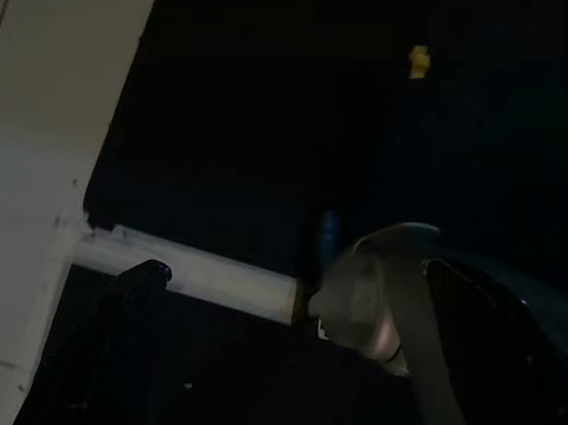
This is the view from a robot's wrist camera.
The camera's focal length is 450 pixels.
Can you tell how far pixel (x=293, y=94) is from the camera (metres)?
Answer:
0.654
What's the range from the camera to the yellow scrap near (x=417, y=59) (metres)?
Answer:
0.672
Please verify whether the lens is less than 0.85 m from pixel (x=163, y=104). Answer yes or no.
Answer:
Yes.
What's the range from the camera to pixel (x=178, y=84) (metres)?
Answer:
0.633
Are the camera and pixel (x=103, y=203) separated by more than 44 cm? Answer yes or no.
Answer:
Yes.
